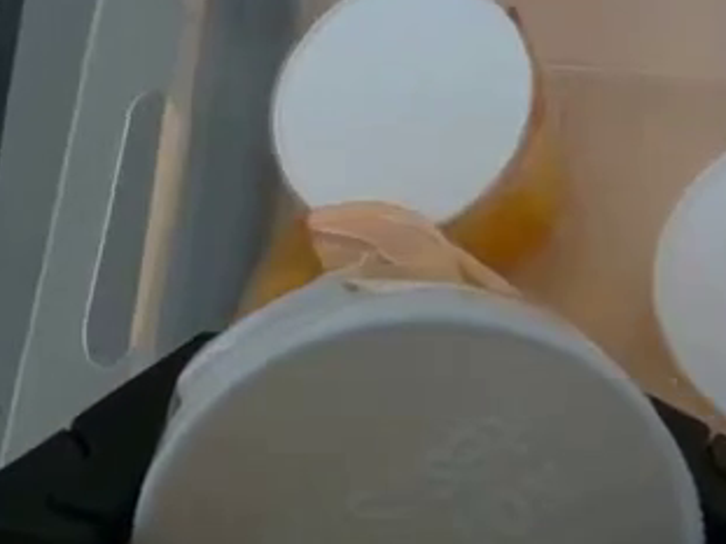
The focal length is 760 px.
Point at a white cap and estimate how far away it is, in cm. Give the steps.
Pixel: (405, 82)
Opposite edges: (278, 81), (531, 109)
Span in pixels = sqrt((531 - 278)^2 + (109 - 81)^2) = 255 px
True span ≈ 4.6 cm
Distance from the camera = focal length * true span / span in pixels = 760 * 4.6 / 255 = 13.7 cm
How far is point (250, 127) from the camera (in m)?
0.210
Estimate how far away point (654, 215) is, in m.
0.173
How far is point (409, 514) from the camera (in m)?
0.064
